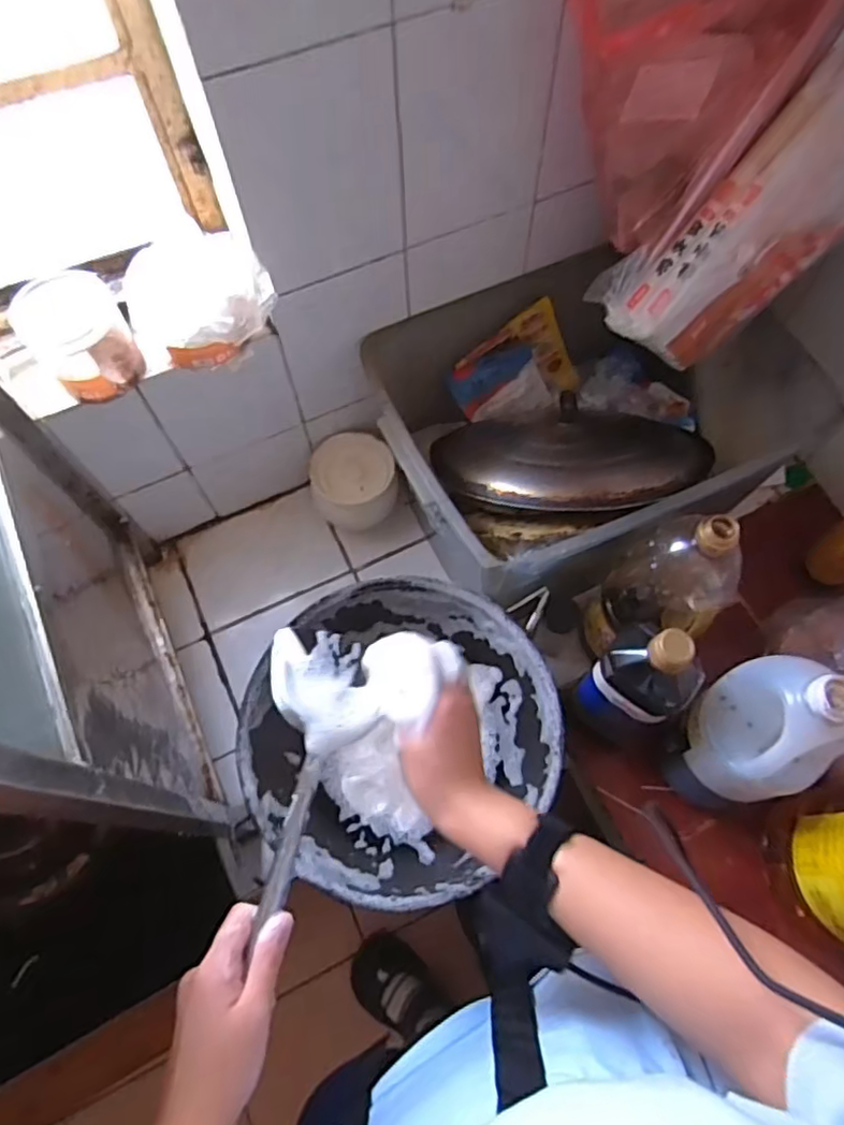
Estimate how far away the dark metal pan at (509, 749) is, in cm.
71.6
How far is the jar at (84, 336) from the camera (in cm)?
60.5
